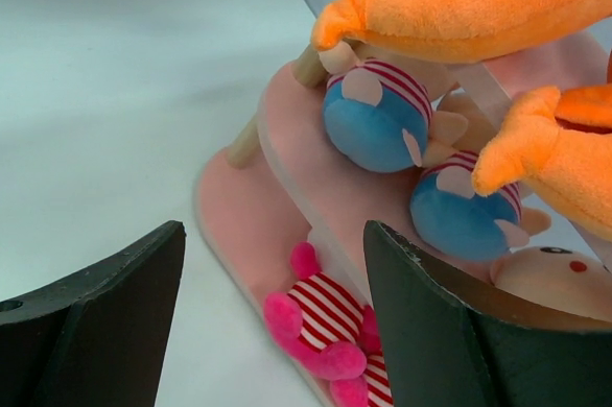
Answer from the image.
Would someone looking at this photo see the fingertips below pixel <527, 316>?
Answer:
no
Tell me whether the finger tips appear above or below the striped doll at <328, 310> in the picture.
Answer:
above
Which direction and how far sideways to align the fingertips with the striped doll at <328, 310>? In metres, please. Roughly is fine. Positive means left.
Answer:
-0.05
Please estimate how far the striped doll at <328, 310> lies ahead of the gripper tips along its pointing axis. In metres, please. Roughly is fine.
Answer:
0.08
